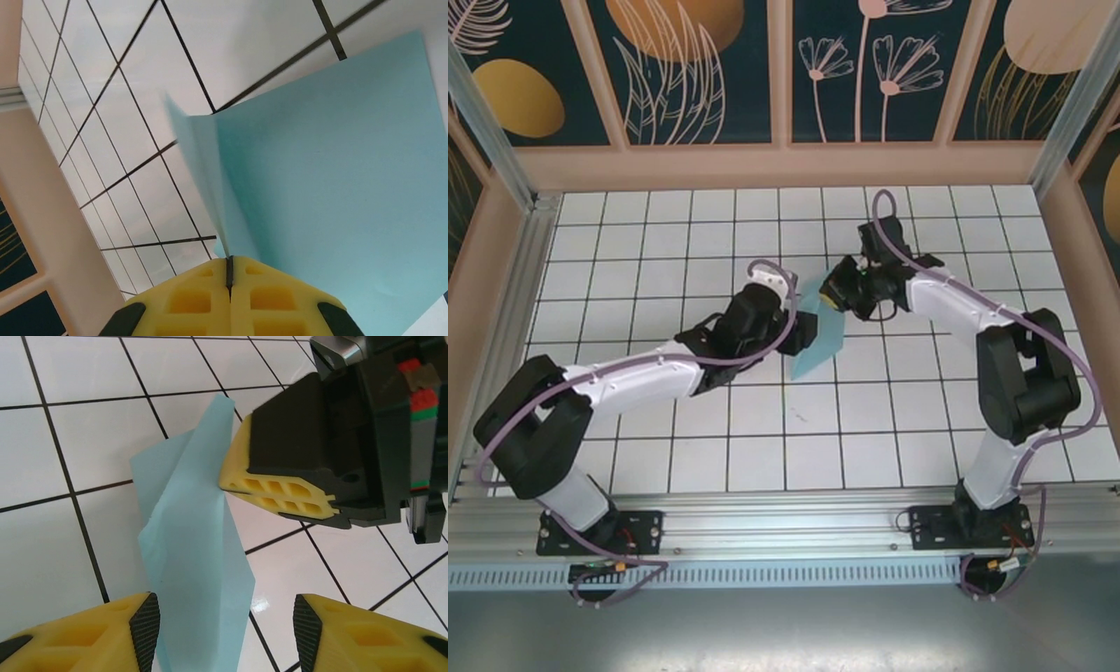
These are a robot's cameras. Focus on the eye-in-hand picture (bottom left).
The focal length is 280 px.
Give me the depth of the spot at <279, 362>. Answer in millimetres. Approx. 426 mm.
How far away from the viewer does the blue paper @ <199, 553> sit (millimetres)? Approx. 162 mm.
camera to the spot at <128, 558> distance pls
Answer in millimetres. Approx. 221 mm.
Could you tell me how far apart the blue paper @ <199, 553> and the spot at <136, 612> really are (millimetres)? Approx. 87 mm.
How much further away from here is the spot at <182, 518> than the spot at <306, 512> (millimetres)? Approx. 23 mm.
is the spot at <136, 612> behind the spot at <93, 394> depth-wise No.
